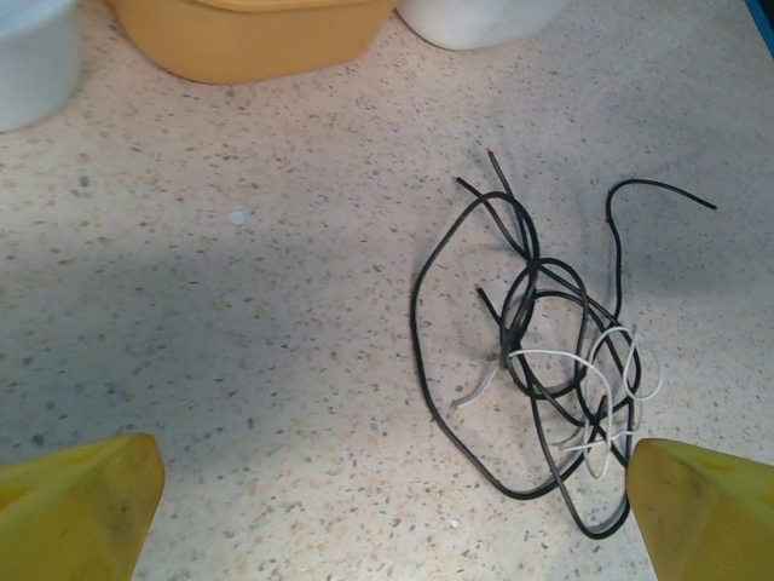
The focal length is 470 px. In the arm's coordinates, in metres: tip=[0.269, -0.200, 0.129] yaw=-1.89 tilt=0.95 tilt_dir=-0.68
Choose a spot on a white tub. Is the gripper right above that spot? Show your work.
White tub: at (39, 29)
Going straight down, the gripper lands at: (269, 473)
Offset right in the image ≈ -0.100 m
Offset up in the image ≈ 0.130 m
Image right, in the arm's axes = (cos(yaw), sin(yaw)) = (cos(-1.89), sin(-1.89)) = (-0.314, -0.949)
Image up, in the arm's axes = (-sin(yaw), cos(yaw)) = (0.949, -0.314)
Move = offset right · image right + offset up · image up = -0.100 · (-0.314, -0.949) + 0.130 · (0.949, -0.314) = (0.155, 0.054) m
Goal = tip + move = (0.269, -0.200) + (0.155, 0.054) = (0.424, -0.146) m
Distance to move = √(0.155² + 0.054²) = 0.164 m
Lined up (within 0.02 m)? 0.164 ≥ 0.02, so no
